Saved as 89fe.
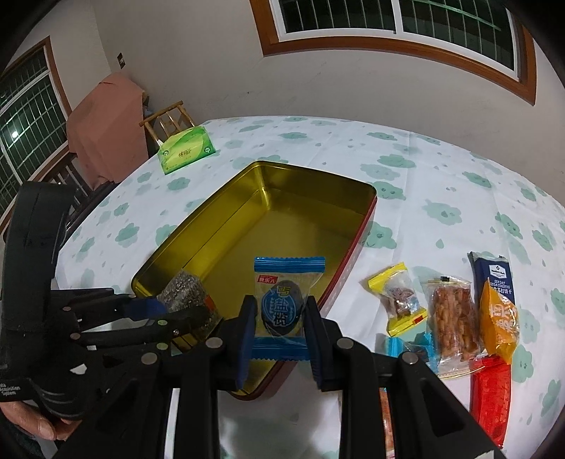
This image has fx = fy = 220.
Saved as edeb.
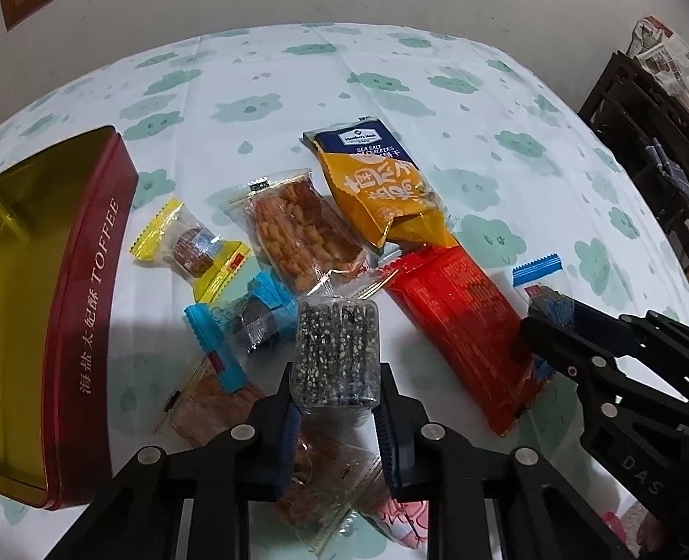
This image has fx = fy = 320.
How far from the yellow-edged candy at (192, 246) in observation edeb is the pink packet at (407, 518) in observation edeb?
163mm
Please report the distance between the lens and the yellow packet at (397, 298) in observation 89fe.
161mm
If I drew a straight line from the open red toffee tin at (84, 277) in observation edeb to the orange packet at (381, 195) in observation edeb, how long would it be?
160mm
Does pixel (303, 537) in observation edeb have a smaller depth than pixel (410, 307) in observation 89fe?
yes
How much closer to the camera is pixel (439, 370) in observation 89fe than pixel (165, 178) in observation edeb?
76mm
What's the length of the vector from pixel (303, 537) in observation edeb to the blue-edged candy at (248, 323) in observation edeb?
104mm
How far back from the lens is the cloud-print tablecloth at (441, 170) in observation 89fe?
294mm
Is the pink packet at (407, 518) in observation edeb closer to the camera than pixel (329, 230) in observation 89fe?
yes
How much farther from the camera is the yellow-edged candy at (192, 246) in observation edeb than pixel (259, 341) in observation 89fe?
37mm
